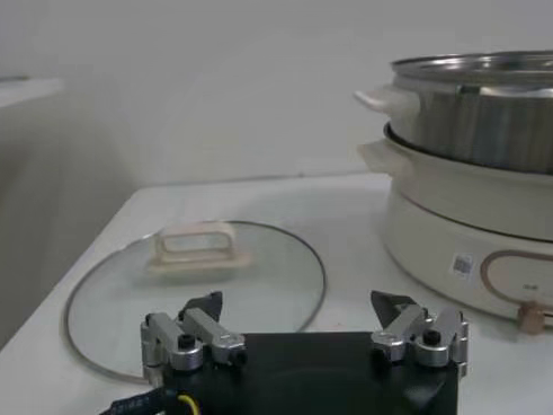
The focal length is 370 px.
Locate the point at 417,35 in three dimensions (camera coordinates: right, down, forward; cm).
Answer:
(24.4, -29.7, 63.9)

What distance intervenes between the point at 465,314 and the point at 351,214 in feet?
0.813

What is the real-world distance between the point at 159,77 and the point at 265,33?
199 mm

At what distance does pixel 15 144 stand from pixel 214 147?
370mm

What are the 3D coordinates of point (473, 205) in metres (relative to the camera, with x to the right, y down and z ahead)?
(0.168, -0.001, 0.313)

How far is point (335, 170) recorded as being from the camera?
0.736 meters

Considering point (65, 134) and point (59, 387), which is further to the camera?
point (65, 134)

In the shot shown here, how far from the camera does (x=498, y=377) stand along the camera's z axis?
0.947 ft

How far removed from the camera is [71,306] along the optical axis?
0.399m

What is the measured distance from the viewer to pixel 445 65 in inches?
18.26

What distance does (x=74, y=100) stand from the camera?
0.659 metres

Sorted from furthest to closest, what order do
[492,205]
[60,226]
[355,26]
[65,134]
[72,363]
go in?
[60,226]
[65,134]
[355,26]
[72,363]
[492,205]

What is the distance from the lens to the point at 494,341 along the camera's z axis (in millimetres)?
321

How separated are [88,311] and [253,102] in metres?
0.444

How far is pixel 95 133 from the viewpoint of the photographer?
684 millimetres

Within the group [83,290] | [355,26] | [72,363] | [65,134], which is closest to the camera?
[72,363]

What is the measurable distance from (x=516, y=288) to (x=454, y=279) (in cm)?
5.1

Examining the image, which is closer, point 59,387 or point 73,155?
point 59,387

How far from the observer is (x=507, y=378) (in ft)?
0.942

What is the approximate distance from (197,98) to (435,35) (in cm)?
43.2

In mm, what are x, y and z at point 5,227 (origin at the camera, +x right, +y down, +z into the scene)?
(-554, 40, 750)

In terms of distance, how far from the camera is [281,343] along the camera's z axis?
0.164m
